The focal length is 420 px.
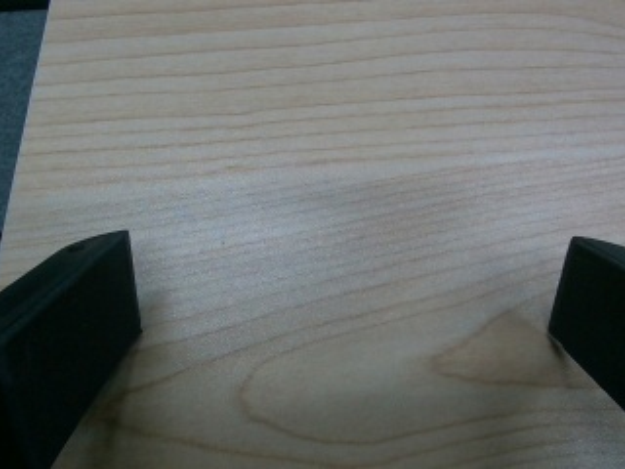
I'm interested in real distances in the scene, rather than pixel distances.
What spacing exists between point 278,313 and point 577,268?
0.200ft

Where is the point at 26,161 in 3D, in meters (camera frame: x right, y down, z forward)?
(-0.077, -0.020, 0.111)

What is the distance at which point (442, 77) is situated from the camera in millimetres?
130

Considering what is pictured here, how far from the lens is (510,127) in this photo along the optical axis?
0.123 metres

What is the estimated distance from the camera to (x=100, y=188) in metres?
0.109

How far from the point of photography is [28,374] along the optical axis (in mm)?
55

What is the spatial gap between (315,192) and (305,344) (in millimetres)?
39

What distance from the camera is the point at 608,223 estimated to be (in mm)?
111

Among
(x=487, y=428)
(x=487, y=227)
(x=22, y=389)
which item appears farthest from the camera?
(x=487, y=227)

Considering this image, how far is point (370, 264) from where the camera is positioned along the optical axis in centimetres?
10.3

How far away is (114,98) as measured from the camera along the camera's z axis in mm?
122

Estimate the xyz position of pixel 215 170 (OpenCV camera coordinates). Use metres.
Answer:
(-0.026, -0.017, 0.113)

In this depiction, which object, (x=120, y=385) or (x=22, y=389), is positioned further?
(x=120, y=385)

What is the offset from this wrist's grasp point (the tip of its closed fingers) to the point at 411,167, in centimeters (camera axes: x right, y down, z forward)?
(1.9, -2.5, 0.3)

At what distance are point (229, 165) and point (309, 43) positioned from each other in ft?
0.168

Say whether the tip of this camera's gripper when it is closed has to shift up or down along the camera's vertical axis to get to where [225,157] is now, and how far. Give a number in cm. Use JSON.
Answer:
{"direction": "up", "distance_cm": 2.8}

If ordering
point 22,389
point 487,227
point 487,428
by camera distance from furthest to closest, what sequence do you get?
1. point 487,227
2. point 487,428
3. point 22,389

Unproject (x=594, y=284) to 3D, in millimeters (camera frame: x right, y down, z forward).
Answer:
(50, 9, 76)

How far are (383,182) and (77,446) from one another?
0.092 metres

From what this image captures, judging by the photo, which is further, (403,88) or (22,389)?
(403,88)

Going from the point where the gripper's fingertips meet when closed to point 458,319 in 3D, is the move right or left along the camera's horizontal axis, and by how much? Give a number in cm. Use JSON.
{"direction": "right", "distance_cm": 2.6}

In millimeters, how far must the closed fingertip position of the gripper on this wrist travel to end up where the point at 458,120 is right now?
53

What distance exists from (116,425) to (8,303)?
0.041 metres

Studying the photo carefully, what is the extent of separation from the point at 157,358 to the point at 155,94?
0.076 meters

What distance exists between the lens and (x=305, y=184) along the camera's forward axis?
0.112m

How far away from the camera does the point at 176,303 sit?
9.7cm

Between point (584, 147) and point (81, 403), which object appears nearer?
point (81, 403)
